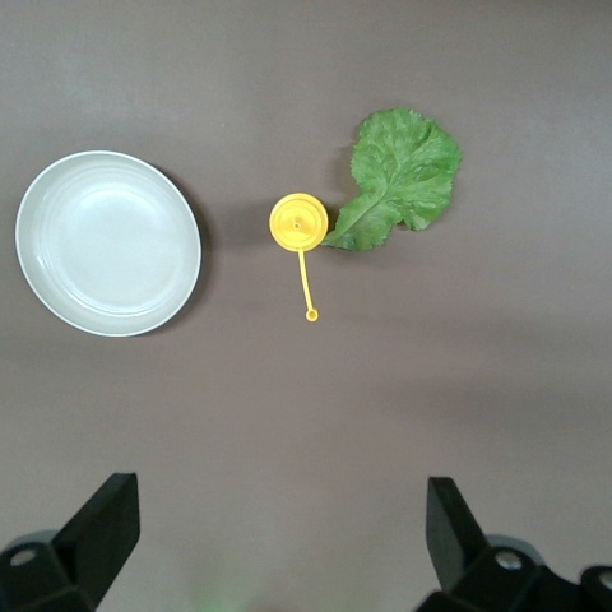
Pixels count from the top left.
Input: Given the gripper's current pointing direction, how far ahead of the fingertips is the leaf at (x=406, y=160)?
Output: Still 37.1 cm.
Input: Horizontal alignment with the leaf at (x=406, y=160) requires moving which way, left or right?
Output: Confirmed: right.
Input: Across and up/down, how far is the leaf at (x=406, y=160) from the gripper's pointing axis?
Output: Shift 10.5 cm right and 17.2 cm up.
